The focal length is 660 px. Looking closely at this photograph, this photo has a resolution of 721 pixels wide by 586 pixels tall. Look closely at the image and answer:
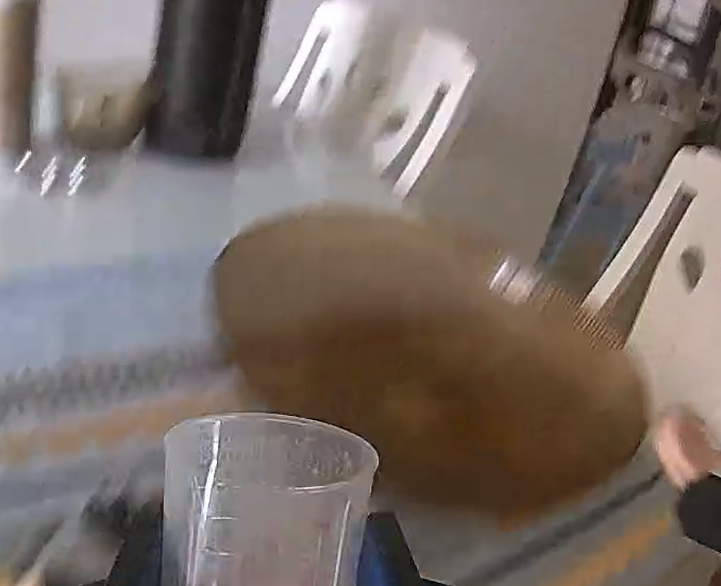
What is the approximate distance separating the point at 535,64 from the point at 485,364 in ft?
4.183

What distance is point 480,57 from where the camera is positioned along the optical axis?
4.640 feet

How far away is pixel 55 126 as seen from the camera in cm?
62.0

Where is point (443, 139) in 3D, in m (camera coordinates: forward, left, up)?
(0.828, -0.111, 0.198)

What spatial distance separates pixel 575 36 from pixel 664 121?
10.177 feet

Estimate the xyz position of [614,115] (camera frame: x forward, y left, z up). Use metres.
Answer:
(3.874, -1.642, 1.148)

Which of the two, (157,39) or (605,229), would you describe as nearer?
(157,39)

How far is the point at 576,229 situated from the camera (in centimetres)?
201.4

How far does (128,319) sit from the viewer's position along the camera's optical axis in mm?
408

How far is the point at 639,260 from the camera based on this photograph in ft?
2.631

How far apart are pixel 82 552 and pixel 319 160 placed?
584mm

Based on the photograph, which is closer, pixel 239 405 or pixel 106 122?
pixel 239 405

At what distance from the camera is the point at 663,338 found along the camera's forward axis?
2.528 ft

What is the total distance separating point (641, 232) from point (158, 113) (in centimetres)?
60.6

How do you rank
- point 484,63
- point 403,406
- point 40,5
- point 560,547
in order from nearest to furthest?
point 560,547, point 403,406, point 40,5, point 484,63

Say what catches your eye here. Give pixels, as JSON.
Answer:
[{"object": "clear plastic measuring cup", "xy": [267, 531]}]

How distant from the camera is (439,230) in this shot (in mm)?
479

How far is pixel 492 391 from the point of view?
17.21 inches
